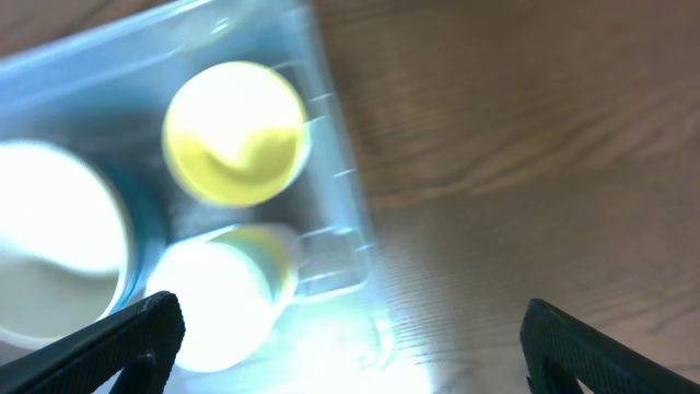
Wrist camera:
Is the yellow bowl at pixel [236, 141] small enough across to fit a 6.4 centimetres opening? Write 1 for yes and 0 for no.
0

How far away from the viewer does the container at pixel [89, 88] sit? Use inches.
Roughly 14.6 inches.

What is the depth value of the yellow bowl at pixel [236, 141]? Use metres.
Roughly 0.341 metres.

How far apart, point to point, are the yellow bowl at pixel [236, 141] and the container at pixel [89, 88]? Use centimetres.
Roughly 17.9 centimetres.

